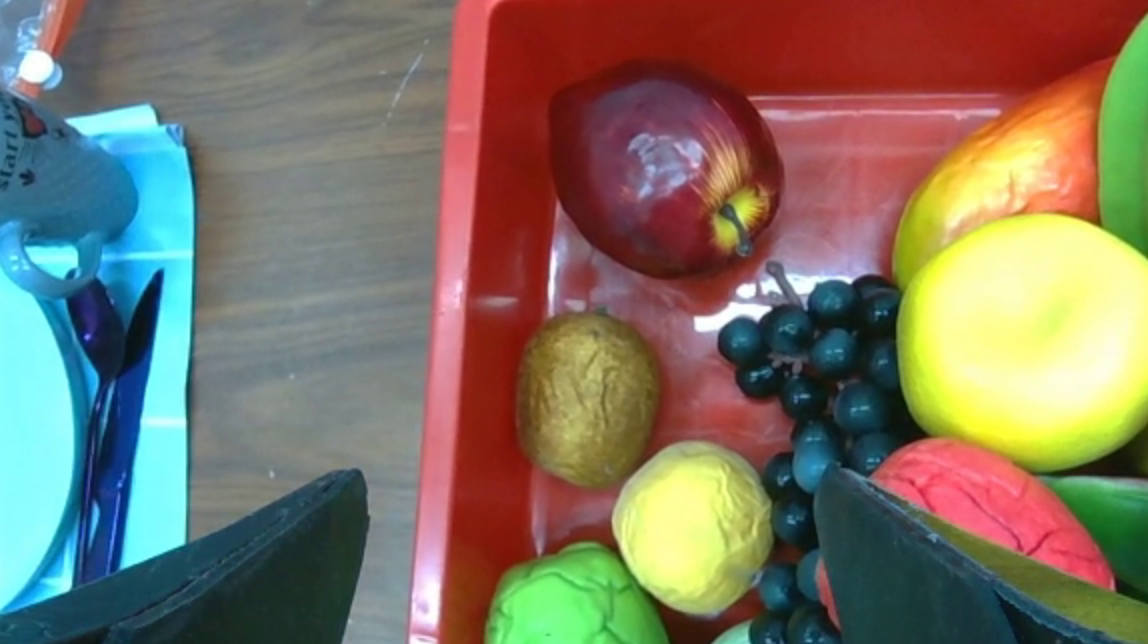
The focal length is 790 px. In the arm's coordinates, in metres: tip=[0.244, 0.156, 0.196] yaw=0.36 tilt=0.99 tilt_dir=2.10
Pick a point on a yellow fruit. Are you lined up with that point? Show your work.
Yellow fruit: pixel (693, 511)
Spot straight below the gripper: (684, 475)
Offset right in the image: about 0.003 m
Offset up in the image: about -0.012 m
Image right, in the arm's axes = (cos(yaw), sin(yaw)) = (cos(0.36), sin(0.36)) = (0.936, 0.352)
Image up, in the arm's axes = (-sin(yaw), cos(yaw)) = (-0.352, 0.936)
Move = offset right * image right + offset up * image up = 0.003 * (0.936, 0.352) + (-0.012) * (-0.352, 0.936) = (0.007, -0.010) m
Target = tip + move = (0.244, 0.156) + (0.007, -0.010) = (0.251, 0.146) m
Length of the move = sqrt(0.007^2 + (-0.010)^2) = 0.012 m
Lined up (within 0.02 m)? 0.012 < 0.02, so yes
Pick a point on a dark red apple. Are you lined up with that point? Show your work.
Dark red apple: pixel (667, 159)
Spot straight below the gripper: (684, 475)
Offset right in the image: about -0.001 m
Offset up in the image: about 0.102 m
Image right, in the arm's axes = (cos(yaw), sin(yaw)) = (cos(0.36), sin(0.36)) = (0.936, 0.352)
Image up, in the arm's axes = (-sin(yaw), cos(yaw)) = (-0.352, 0.936)
Move = offset right * image right + offset up * image up = -0.001 * (0.936, 0.352) + 0.102 * (-0.352, 0.936) = (-0.037, 0.095) m
Target = tip + move = (0.244, 0.156) + (-0.037, 0.095) = (0.207, 0.251) m
Length of the move = sqrt((-0.037)^2 + 0.095^2) = 0.102 m
Lined up (within 0.02 m)? 0.102 >= 0.02, so no
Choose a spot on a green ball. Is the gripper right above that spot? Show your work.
Green ball: pixel (577, 641)
Spot straight below the gripper: (684, 475)
Offset right in the image: about -0.036 m
Offset up in the image: about -0.056 m
Image right, in the arm's axes = (cos(yaw), sin(yaw)) = (cos(0.36), sin(0.36)) = (0.936, 0.352)
Image up, in the arm's axes = (-sin(yaw), cos(yaw)) = (-0.352, 0.936)
Move = offset right * image right + offset up * image up = -0.036 * (0.936, 0.352) + (-0.056) * (-0.352, 0.936) = (-0.014, -0.065) m
Target = tip + move = (0.244, 0.156) + (-0.014, -0.065) = (0.230, 0.091) m
Length of the move = sqrt((-0.014)^2 + (-0.065)^2) = 0.066 m
Lined up (within 0.02 m)? 0.066 >= 0.02, so no
